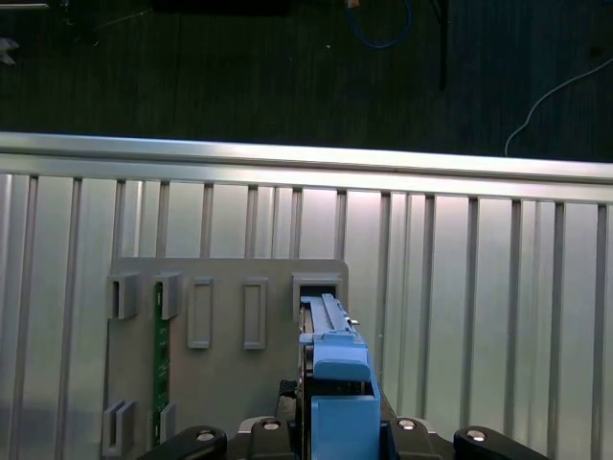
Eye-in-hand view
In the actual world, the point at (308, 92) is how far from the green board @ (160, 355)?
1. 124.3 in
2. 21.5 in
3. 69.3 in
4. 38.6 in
4. 38.6 in
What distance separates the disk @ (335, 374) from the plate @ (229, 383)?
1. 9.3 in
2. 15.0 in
1. 9.3 in
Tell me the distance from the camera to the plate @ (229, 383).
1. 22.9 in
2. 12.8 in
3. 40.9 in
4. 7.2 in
2. 12.8 in
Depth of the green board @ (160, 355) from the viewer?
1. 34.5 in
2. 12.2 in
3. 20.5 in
2. 12.2 in
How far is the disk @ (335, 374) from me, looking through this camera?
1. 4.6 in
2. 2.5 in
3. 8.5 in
1. 4.6 in
